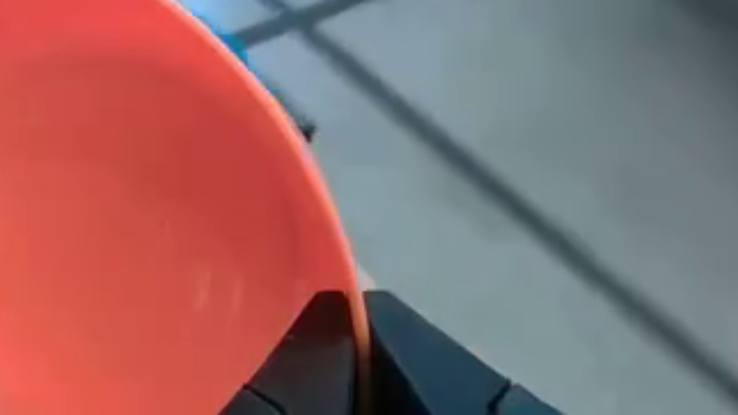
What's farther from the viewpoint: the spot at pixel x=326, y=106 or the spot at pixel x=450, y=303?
The spot at pixel x=326, y=106.
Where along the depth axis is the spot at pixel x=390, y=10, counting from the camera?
About 2.30 metres.
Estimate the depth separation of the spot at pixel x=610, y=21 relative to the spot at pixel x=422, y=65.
About 0.47 metres.
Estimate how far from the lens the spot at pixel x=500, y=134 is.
About 2.05 metres.
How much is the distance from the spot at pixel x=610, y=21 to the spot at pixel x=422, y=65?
About 0.84 metres.
